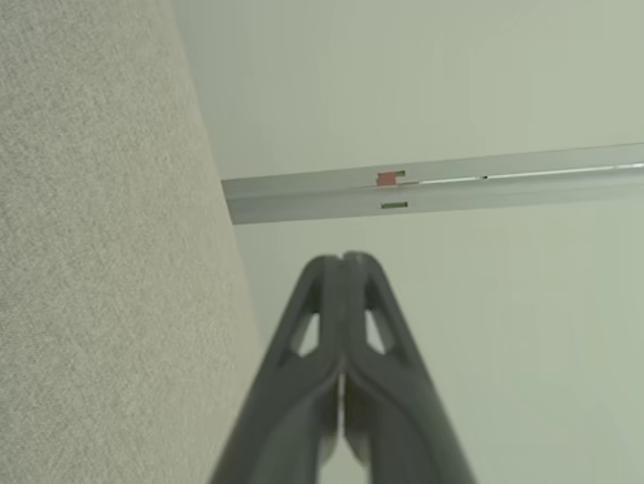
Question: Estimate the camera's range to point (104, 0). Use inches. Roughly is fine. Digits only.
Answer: 12

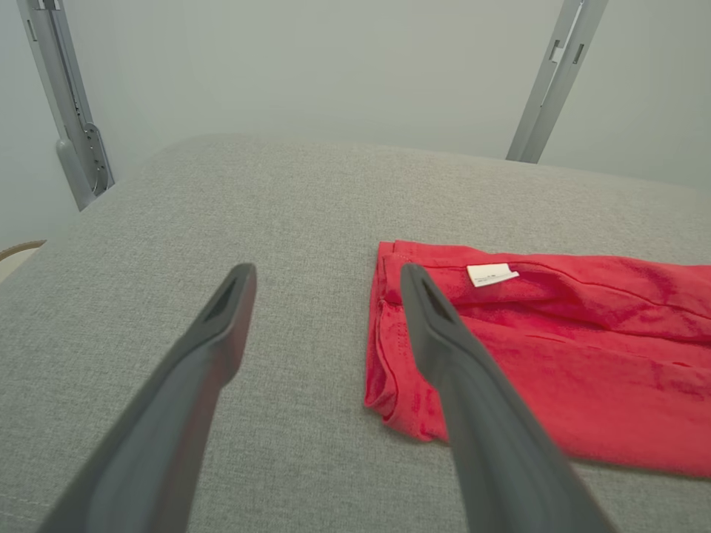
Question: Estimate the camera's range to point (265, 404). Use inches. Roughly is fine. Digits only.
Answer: 8

